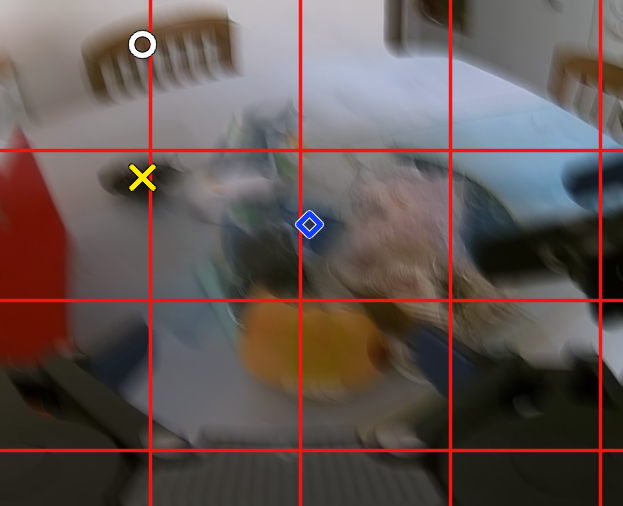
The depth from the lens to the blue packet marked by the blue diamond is 299 mm.
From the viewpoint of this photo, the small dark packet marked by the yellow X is 330 mm away.
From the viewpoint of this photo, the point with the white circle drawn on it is 959 mm away.
